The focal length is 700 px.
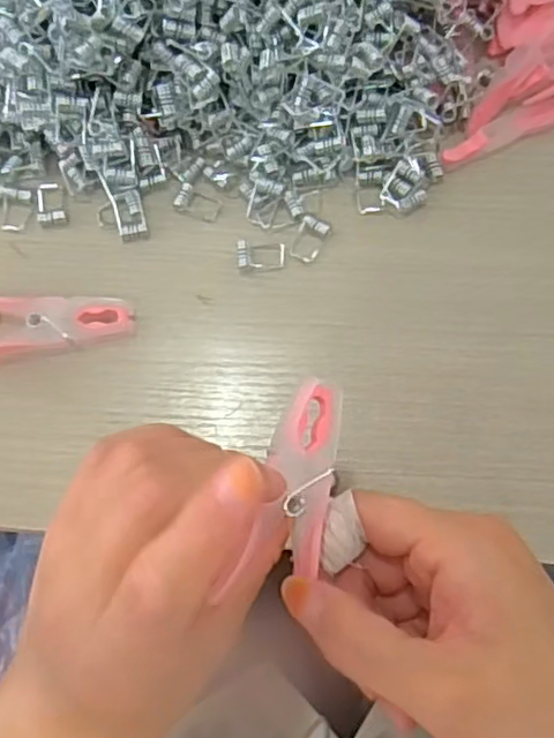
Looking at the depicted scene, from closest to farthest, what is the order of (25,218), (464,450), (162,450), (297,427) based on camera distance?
(162,450)
(297,427)
(464,450)
(25,218)

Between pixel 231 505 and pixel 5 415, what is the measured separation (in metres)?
0.194

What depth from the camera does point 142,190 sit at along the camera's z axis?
0.349m

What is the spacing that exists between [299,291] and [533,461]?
0.433ft

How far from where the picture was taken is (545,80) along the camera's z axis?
0.358 meters

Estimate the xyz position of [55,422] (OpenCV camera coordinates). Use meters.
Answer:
(-0.099, 0.024, 0.313)

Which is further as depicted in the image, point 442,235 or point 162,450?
point 442,235

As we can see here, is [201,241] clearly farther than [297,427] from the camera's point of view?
Yes

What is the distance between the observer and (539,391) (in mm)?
324

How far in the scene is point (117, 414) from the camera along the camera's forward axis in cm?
31.3

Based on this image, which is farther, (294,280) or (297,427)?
(294,280)

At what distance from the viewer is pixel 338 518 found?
242 mm

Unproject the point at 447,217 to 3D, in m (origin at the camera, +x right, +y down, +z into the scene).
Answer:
(0.085, -0.076, 0.347)

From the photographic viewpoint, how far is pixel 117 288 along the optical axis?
1.089 ft

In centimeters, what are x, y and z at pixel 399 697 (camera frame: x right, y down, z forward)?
(3.5, 9.4, 20.3)

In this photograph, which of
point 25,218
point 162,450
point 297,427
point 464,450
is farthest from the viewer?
point 25,218

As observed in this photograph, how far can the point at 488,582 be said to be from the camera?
214 mm

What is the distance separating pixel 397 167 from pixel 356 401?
0.387 ft

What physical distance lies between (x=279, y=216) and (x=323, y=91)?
63 mm

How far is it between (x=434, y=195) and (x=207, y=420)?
16.0 centimetres

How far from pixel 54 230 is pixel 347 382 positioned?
0.164 m

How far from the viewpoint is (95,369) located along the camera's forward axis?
1.050 ft

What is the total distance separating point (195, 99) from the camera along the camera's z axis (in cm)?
33.0
